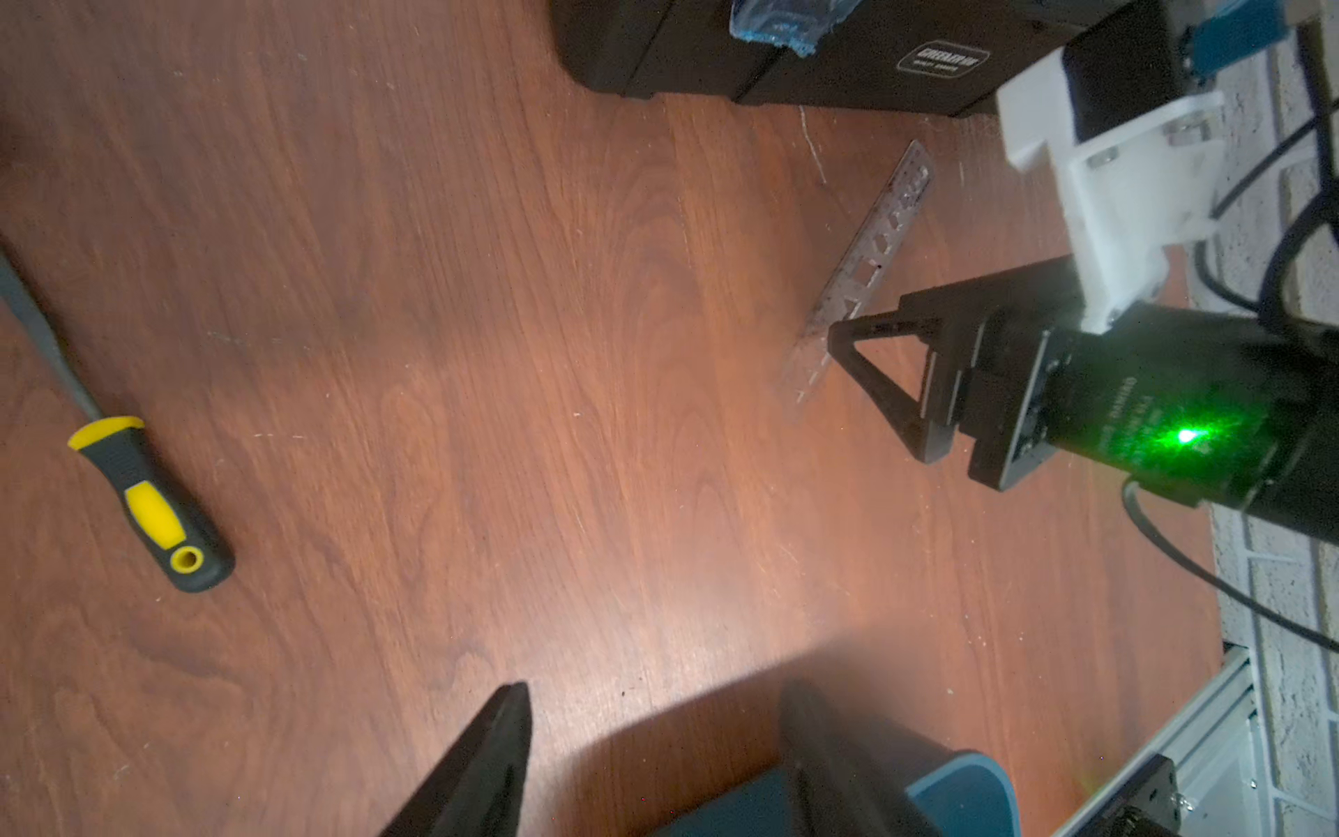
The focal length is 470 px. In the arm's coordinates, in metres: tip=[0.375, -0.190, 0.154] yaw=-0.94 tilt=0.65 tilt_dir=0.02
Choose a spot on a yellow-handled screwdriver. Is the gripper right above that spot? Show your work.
Yellow-handled screwdriver: at (183, 542)
Going straight down, the gripper lands at: (543, 551)
Error right in the picture ≈ -0.125 m
Error up in the picture ≈ 0.016 m
Picture right, in the arm's axes = (cos(yaw), sin(yaw)) = (cos(-0.94), sin(-0.94)) = (0.590, -0.808)
Picture up, in the arm's axes = (-sin(yaw), cos(yaw)) = (0.808, 0.590)
Move = error right × picture right + error up × picture up = -0.125 × (0.590, -0.808) + 0.016 × (0.808, 0.590) = (-0.061, 0.110) m
Target = tip + move = (0.375, -0.190) + (-0.061, 0.110) = (0.314, -0.080) m
Distance to move = √((-0.061)² + 0.110²) = 0.126 m
Lined up (within 0.02 m)? 0.126 ≥ 0.02, so no
